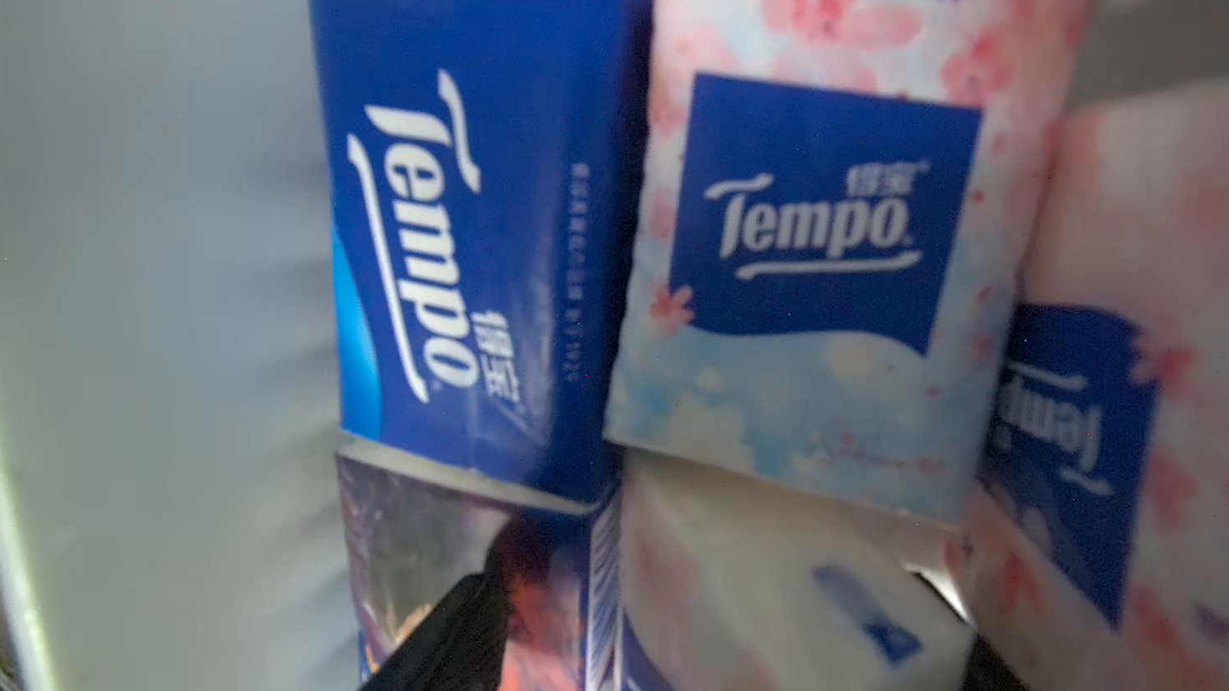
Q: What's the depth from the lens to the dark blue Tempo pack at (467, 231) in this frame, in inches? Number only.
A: 2.9
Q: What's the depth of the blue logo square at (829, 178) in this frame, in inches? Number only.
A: 2.5
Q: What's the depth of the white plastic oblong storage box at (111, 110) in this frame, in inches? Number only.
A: 2.6
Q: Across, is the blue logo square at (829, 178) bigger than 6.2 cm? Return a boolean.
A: False
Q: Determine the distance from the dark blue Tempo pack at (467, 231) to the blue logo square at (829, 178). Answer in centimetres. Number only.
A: 4.6
